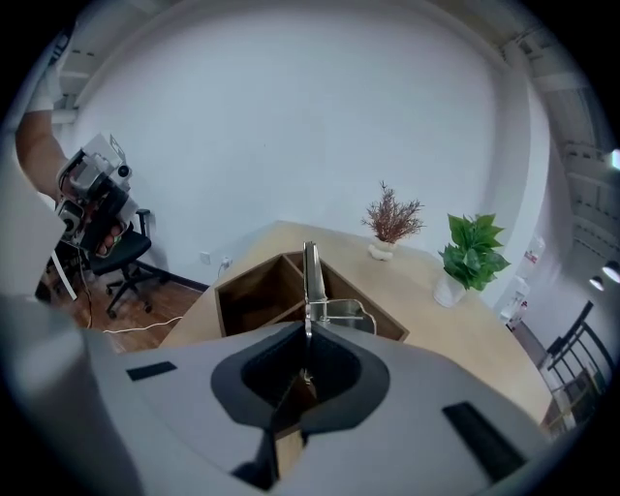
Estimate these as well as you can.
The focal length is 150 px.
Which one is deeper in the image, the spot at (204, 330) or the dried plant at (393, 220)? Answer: The dried plant at (393, 220) is deeper.
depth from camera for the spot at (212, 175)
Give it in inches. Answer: Looks like 28.5 in.
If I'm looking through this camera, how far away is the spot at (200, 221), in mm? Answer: Approximately 850 mm.
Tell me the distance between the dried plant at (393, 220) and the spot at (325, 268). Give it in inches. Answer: I get 16.2 in.
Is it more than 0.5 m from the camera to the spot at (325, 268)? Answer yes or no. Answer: no
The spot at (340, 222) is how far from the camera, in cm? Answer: I'd say 79.4 cm.
